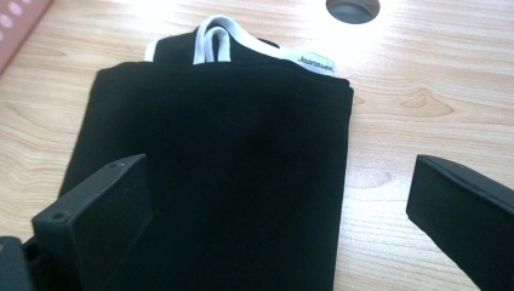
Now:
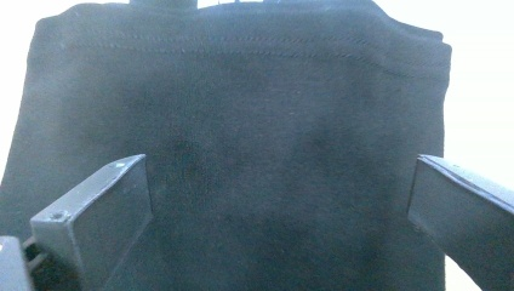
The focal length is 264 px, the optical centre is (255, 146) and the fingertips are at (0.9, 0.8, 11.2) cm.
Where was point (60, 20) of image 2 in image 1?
[112, 70]
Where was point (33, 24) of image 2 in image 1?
[96, 73]
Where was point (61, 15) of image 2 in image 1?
[113, 68]
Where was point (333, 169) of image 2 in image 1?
[264, 158]
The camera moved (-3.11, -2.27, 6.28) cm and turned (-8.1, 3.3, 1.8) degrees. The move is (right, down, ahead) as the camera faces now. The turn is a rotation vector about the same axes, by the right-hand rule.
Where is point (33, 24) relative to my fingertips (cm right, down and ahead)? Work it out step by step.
Same point in image 1: (96, 73)
Lens distortion: small
With the camera's turn undone = (96, 73) rotated by (8.1, -3.3, -1.8) degrees = (62, 33)
Parallax in x = 62 − 33 = 29 px
Pixels from centre = 62 − 255 = -193 px
Depth = (focal length × move right − pixels from centre × move ahead) / parallax = (264 × (-3.11) − (-193) × 6.28) / 29 = (-821.04 − (-1212.04)) / 29 = 391 / 29 = 13.5 cm
Right of the camera = (x − centre x) × depth / focal length = (33 − 255) × 13.5 / 264 = -11.4 cm
Down from the camera = (y − centre y) × depth / focal length = (24 − 146) × 13.5 / 264 = -6.2 cm
From the fingertips = (right, down, depth) − fingertips = (-11.4, -6.2, 13.5) − (0.9, 0.8, 11.2) = (-12.3, -7.0, 2.3) cm
Is that point where the fingertips would close? no
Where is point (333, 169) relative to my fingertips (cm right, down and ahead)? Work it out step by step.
Same point in image 1: (264, 158)
Lens distortion: small
With the camera's turn undone = (264, 158) rotated by (8.1, -3.3, -1.8) degrees = (249, 121)
Parallax in x = 249 − 333 = -84 px
Pixels from centre = 249 − 255 = -6 px
Depth = (focal length × move right − pixels from centre × move ahead) / parallax = (264 × (-3.11) − (-6) × 6.28) / (-84) = (-821.04 − (-37.68)) / (-84) = -783.36 / (-84) = 9.3 cm
Right of the camera = (x − centre x) × depth / focal length = (333 − 255) × 9.3 / 264 = 2.7 cm
Down from the camera = (y − centre y) × depth / focal length = (169 − 146) × 9.3 / 264 = 0.8 cm
From the fingertips = (right, down, depth) − fingertips = (2.7, 0.8, 9.3) − (0.9, 0.8, 11.2) = (1.8, 0.0, -1.9) cm
Is that point where the fingertips would close? yes
